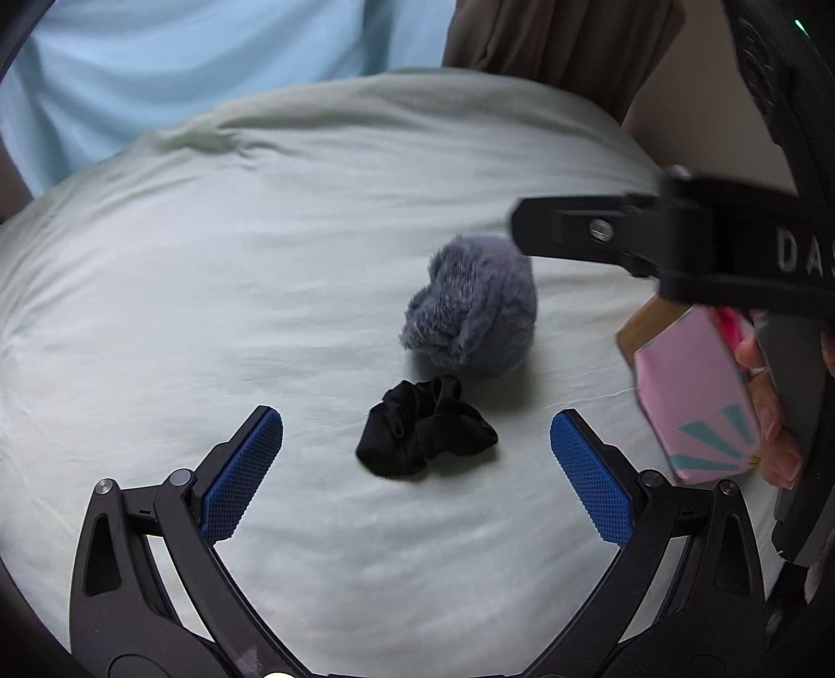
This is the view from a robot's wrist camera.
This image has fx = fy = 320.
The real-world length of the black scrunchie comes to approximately 7.1 centimetres.
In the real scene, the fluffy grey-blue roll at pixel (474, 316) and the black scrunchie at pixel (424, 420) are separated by 6.3 centimetres, point to point.
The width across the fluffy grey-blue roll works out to 7.4 centimetres.
